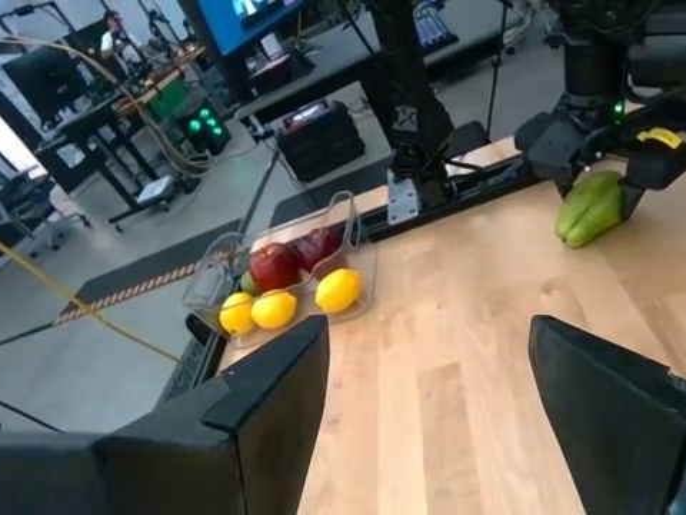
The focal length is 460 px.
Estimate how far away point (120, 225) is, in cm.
447.8
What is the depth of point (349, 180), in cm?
310.1
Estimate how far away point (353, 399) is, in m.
0.52
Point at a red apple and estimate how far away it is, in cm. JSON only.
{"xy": [272, 259], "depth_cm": 67.3}
